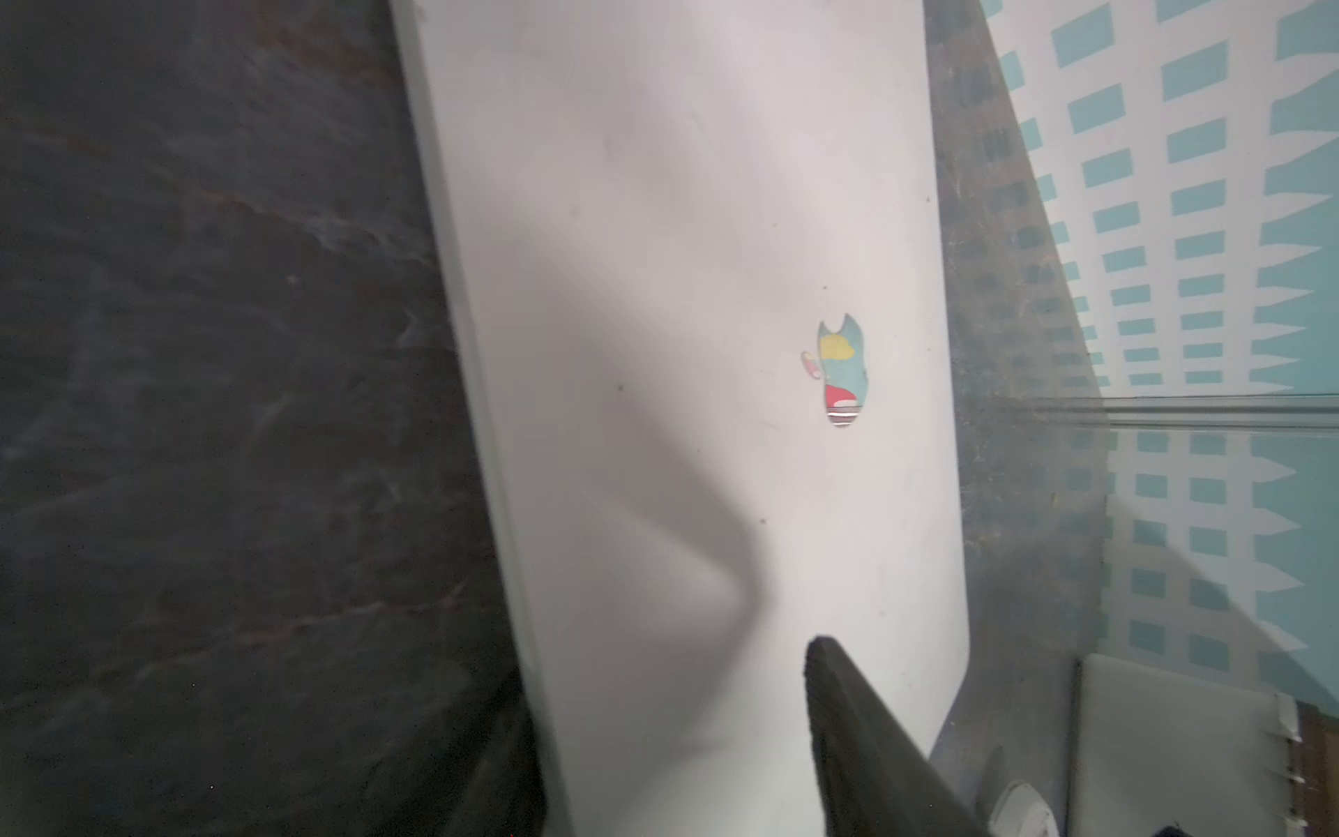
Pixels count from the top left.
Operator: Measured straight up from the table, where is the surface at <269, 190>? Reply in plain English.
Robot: It's 0.000 m up.
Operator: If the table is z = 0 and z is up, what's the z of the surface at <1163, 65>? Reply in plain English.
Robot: It's 0.074 m up.
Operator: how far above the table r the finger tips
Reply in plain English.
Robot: I'd estimate 0.019 m.
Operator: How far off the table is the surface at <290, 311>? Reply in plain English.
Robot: It's 0.000 m up.
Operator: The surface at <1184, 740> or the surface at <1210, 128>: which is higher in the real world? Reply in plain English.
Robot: It's the surface at <1210, 128>.
